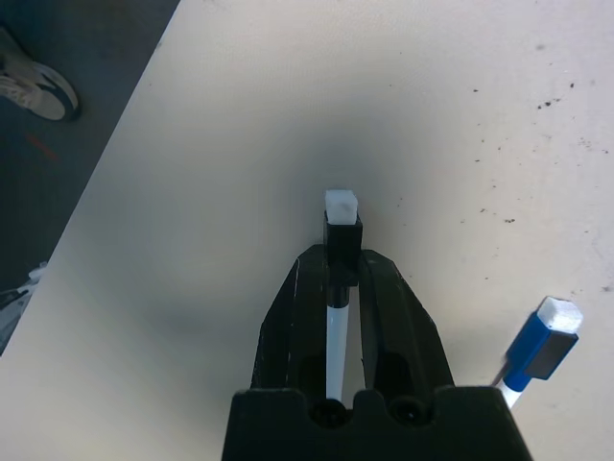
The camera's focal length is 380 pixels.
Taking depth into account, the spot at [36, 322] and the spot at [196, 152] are 11cm apart.
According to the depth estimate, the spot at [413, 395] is 7cm from the camera.
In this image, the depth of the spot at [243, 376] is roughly 17cm.
